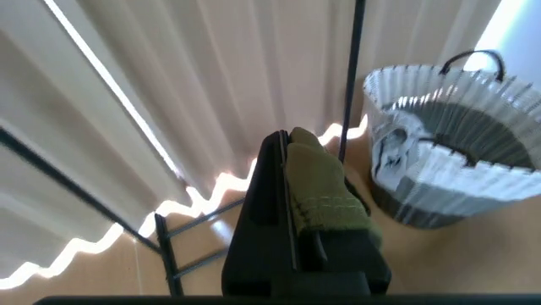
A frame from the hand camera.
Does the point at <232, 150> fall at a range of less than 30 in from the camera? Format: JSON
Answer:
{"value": false}
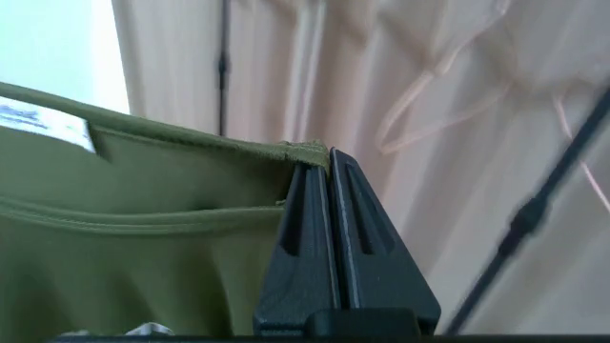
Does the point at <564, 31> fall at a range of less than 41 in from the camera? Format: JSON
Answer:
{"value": true}
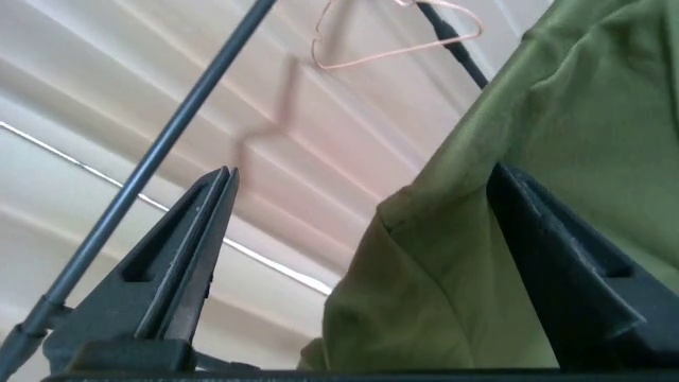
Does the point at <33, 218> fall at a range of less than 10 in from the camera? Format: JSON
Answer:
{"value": false}
